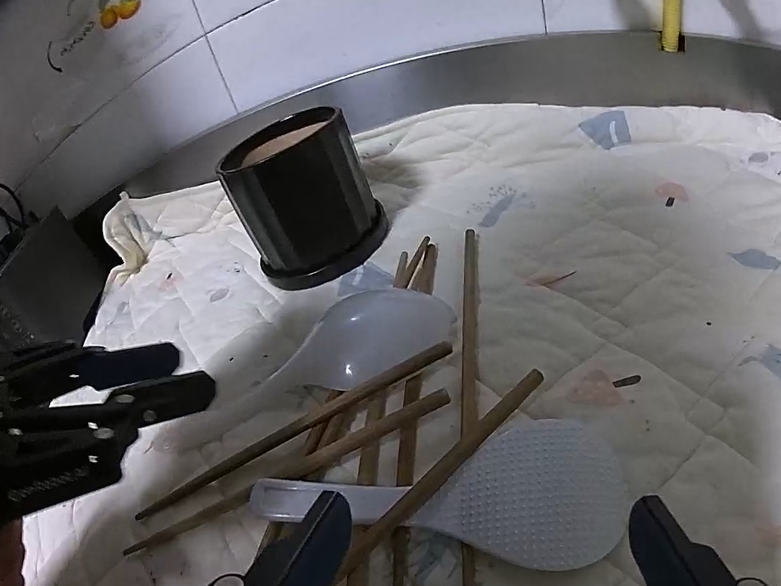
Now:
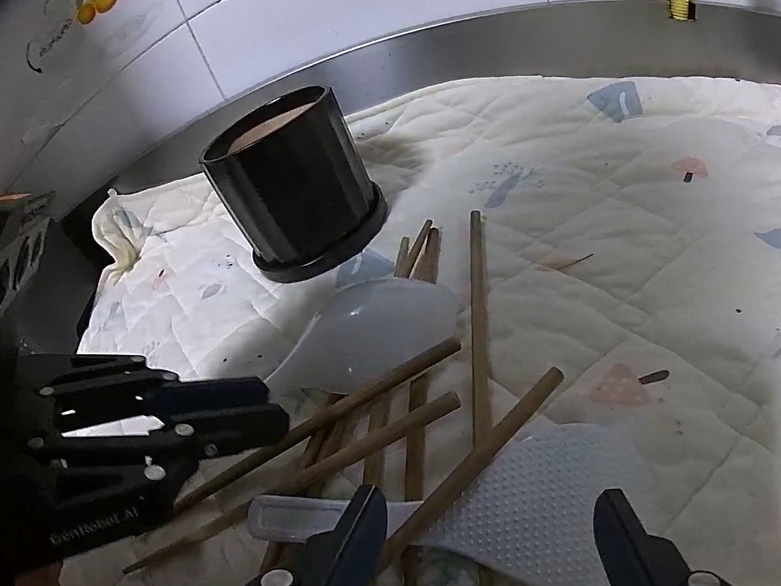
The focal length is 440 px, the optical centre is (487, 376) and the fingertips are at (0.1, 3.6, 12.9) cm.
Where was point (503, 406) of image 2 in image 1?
[487, 404]
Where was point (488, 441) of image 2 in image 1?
[473, 433]
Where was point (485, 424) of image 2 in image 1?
[471, 419]
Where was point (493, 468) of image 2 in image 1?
[477, 457]
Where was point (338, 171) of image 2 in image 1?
[344, 187]
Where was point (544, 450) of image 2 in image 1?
[524, 442]
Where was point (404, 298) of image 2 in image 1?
[402, 307]
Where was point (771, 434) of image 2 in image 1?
[736, 434]
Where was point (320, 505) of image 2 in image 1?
[317, 488]
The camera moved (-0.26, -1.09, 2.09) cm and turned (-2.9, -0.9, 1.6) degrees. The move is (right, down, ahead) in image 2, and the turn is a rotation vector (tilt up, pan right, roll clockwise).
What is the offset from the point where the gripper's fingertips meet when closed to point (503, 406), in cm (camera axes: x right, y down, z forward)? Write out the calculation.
Same point in image 1: (487, 404)
Lens distortion: small
With the camera's turn undone = (487, 404) rotated by (2.9, 0.9, -1.6) degrees = (494, 382)
Shift in y = 382 − 406 = -24 px
Pixels from centre = 382 − 376 = 6 px
Depth = (focal length × move down − pixels from centre × move ahead) ÷ shift = (440 × (-1.09) − 6 × 2.09) ÷ (-24) = (-479.6 − 12.54) ÷ (-24) = -492.14 ÷ (-24) = 20.5 cm
Right of the camera = (x − centre x) × depth ÷ focal length = (503 − 487) × 20.5 ÷ 440 = 0.7 cm
Down from the camera = (y − centre y) × depth ÷ focal length = (406 − 376) × 20.5 ÷ 440 = 1.4 cm
From the fingertips = (right, down, depth) − fingertips = (0.7, 1.4, 20.5) − (0.1, 3.6, 12.9) = (0.6, -2.2, 7.6) cm
Between the fingers? no
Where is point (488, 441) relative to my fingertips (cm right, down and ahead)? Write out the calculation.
Same point in image 1: (473, 433)
Lens distortion: small
With the camera's turn undone = (473, 433) rotated by (2.9, 0.9, -1.6) degrees = (481, 411)
Shift in y = 411 − 441 = -30 px
Pixels from centre = 411 − 376 = 35 px
Depth = (focal length × move down − pixels from centre × move ahead) ÷ shift = (440 × (-1.09) − 35 × 2.09) ÷ (-30) = (-479.6 − 73.15) ÷ (-30) = -552.75 ÷ (-30) = 18.4 cm
Right of the camera = (x − centre x) × depth ÷ focal length = (488 − 487) × 18.4 ÷ 440 = 0.0 cm
Down from the camera = (y − centre y) × depth ÷ focal length = (441 − 376) × 18.4 ÷ 440 = 2.7 cm
From the fingertips = (right, down, depth) − fingertips = (0.0, 2.7, 18.4) − (0.1, 3.6, 12.9) = (-0.1, -0.9, 5.5) cm
Between the fingers? no
